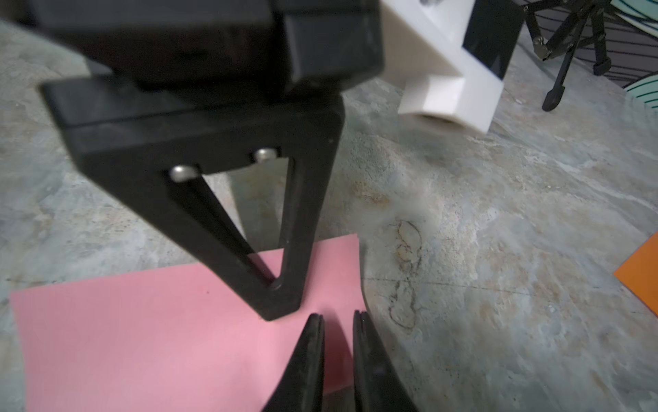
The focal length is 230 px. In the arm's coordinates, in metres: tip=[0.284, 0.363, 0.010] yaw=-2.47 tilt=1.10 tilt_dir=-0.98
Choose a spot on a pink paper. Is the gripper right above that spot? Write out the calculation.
Pink paper: at (147, 341)
Going straight down, the gripper lands at: (334, 337)
Gap right in the picture ≈ -0.074 m
Gap up in the picture ≈ -0.004 m
Picture right, in the arm's axes = (cos(yaw), sin(yaw)) = (cos(-2.47), sin(-2.47)) = (-0.783, -0.622)
Picture up, in the arm's axes = (-sin(yaw), cos(yaw)) = (0.622, -0.783)
Move = gap right × picture right + gap up × picture up = -0.074 × (-0.783, -0.622) + (-0.004) × (0.622, -0.783) = (0.055, 0.049) m
New position = tip + move = (0.284, 0.363) + (0.055, 0.049) = (0.339, 0.412) m
Length of the move = √(0.055² + 0.049²) = 0.074 m
Lined up (within 0.02 m)? 0.074 ≥ 0.02, so no
